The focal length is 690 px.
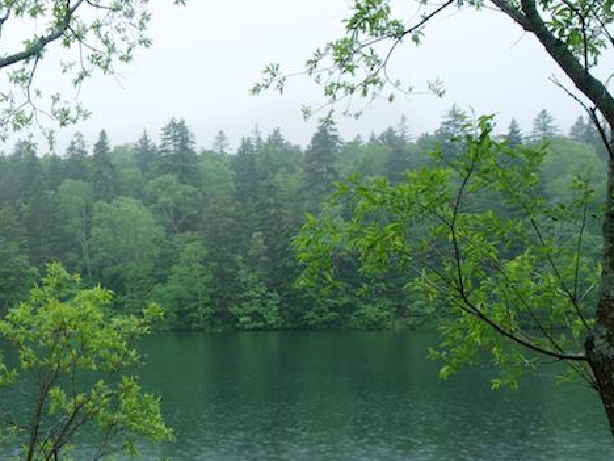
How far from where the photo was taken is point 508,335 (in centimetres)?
382

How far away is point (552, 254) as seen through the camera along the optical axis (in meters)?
4.46

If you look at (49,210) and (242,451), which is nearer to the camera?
(242,451)

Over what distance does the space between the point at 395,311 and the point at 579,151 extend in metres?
18.1

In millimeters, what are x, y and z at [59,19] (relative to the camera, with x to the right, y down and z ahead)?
(-2164, -1853, 5981)

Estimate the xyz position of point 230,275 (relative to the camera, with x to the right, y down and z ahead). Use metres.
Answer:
(-5.05, 2.94, 45.15)

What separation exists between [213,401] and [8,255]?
25696mm

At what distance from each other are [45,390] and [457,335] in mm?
2945

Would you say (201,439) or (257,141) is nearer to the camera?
(201,439)

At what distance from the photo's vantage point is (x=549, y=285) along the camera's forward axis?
14.0 feet

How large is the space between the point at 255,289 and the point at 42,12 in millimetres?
38835

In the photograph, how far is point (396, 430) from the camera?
1733 cm

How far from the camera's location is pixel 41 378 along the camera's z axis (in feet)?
17.4

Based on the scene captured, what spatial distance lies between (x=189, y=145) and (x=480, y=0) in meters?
57.2

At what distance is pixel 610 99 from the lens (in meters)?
4.02

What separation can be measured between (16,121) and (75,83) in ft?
2.24

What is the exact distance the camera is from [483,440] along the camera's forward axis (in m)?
16.6

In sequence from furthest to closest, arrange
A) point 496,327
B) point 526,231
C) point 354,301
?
point 354,301
point 526,231
point 496,327

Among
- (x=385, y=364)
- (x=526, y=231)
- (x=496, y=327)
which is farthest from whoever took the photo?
(x=385, y=364)

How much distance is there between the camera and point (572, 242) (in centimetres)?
3986

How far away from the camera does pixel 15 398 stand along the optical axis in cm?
1707

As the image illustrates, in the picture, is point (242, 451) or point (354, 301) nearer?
point (242, 451)

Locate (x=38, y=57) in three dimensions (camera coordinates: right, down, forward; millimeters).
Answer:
(-2315, -1507, 5844)
